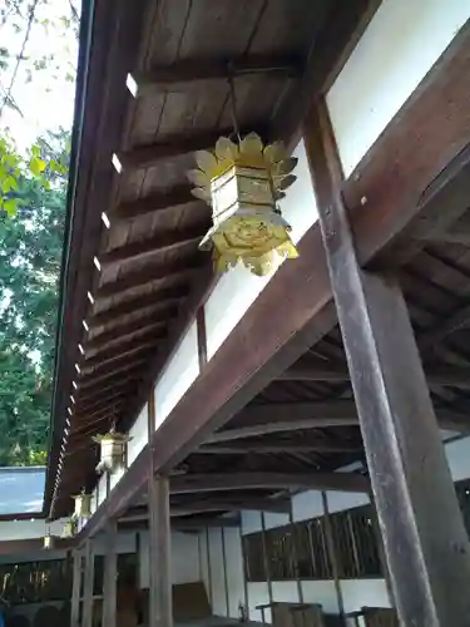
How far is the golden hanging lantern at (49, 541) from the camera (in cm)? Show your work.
Edge pixels: (48, 531), (48, 549)
True size ~ 38.4 cm
Apparent size = 549 - 531 = 18 px
Focal length ~ 540 px
Depth = focal length * true size / apparent size = 540 * 38.4 / 18 = 1152.0 cm
